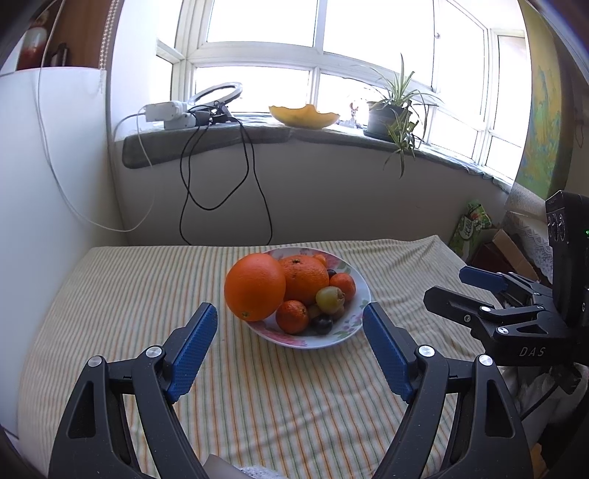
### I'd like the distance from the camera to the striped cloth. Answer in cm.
17.7 cm.

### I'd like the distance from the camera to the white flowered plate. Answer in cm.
25.0 cm.

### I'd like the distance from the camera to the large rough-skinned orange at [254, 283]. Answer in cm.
21.2 cm.

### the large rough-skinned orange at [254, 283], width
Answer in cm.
6.3 cm.

